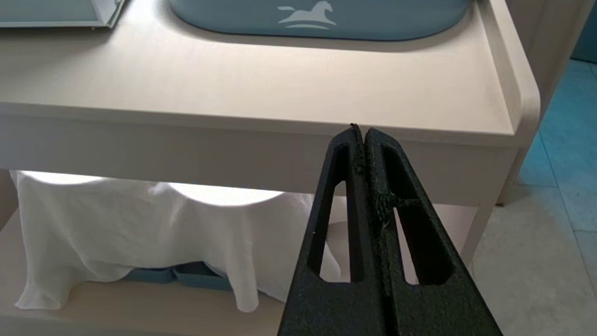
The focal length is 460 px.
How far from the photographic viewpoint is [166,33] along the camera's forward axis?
0.477 m

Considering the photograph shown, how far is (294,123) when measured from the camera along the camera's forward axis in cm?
38.0

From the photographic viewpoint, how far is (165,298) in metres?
0.815

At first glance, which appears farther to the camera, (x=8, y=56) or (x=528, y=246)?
(x=528, y=246)

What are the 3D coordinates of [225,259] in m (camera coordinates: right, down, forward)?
(-0.109, 0.138, 0.702)

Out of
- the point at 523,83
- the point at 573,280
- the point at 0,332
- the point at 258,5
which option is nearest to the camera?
the point at 523,83

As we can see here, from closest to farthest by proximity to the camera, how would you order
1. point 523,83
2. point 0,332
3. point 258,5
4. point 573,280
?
1. point 523,83
2. point 258,5
3. point 0,332
4. point 573,280

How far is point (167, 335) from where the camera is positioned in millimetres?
788

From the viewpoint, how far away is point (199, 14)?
47.1cm

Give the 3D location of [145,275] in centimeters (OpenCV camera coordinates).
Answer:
(-26.5, 18.8, 81.8)

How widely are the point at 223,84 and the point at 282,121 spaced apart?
7.4 cm

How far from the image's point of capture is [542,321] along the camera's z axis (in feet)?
3.803

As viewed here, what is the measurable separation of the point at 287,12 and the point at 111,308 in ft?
2.032

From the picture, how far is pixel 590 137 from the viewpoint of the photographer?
1.574 m

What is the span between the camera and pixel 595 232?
1325mm

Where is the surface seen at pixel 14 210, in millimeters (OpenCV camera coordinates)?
(-573, 85, 962)

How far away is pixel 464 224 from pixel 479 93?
0.519 feet

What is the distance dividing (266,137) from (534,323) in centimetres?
108.6

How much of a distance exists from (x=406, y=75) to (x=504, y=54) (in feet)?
0.287

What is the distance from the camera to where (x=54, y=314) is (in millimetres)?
811

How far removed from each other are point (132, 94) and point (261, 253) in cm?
33.7

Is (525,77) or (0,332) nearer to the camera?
(525,77)

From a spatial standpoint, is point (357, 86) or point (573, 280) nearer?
point (357, 86)
